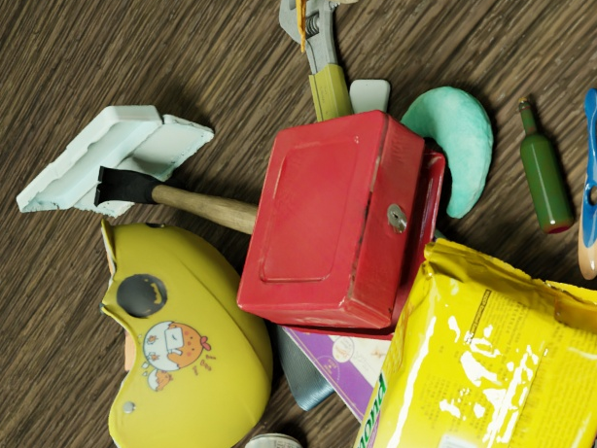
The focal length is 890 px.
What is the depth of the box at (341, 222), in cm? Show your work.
Edge pixels: (370, 111), (319, 329)
Real span ≈ 17.1 cm
Span in pixels = √((370 − 319)² + (329 − 111)²) = 224 px
Distance = focal length × real span ÷ span in pixels = 890 × 17.1 ÷ 224 = 67.9 cm
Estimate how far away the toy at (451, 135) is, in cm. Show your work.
Edge pixels: (422, 93), (476, 202)
Real span ≈ 9.7 cm
Span in pixels = √((476 − 422)² + (202 − 93)²) = 122 px
Distance = focal length × real span ÷ span in pixels = 890 × 9.7 ÷ 122 = 70.8 cm
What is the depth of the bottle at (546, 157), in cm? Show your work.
Edge pixels: (520, 99), (560, 232)
Real span ≈ 10.1 cm
Span in pixels = √((560 − 520)² + (232 − 99)²) = 139 px
Distance = focal length × real span ÷ span in pixels = 890 × 10.1 ÷ 139 = 64.7 cm
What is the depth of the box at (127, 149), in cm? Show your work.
Edge pixels: (19, 209), (213, 133)
Real span ≈ 22.4 cm
Span in pixels = √((213 − 19)² + (209 − 133)²) = 208 px
Distance = focal length × real span ÷ span in pixels = 890 × 22.4 ÷ 208 = 95.8 cm
